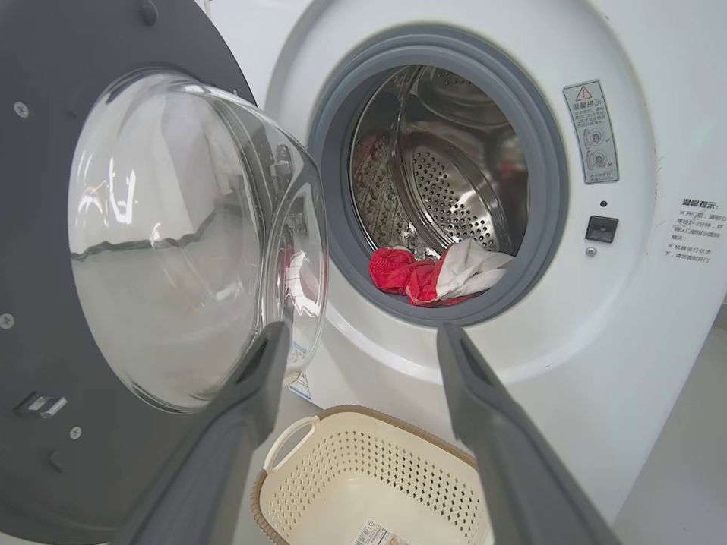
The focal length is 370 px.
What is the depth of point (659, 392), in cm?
32.0
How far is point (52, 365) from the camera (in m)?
0.188
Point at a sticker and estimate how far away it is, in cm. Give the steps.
Pixel: (585, 97)
Endpoints: (581, 84), (605, 182)
Span in the image = √((605 − 581)² + (182 − 84)²) = 101 px
Real span ≈ 8.1 cm
Distance from the camera = focal length × real span ÷ span in the image = 370 × 8.1 ÷ 101 = 29.7 cm
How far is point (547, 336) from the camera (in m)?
0.388
